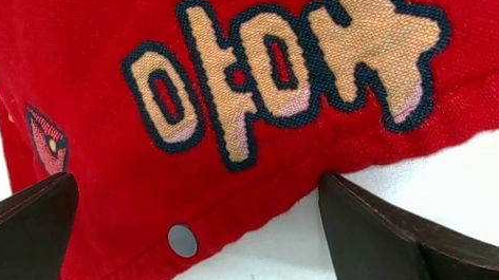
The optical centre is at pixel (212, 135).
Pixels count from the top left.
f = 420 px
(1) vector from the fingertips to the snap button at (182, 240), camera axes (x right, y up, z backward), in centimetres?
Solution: -0.6, -2.6, -1.7
